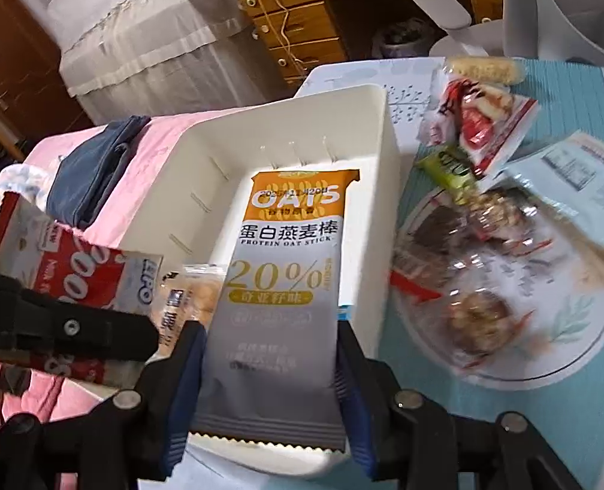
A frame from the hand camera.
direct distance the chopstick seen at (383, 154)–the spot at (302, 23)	Not in frame
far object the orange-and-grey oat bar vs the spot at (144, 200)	The spot at (144, 200)
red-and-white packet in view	Yep
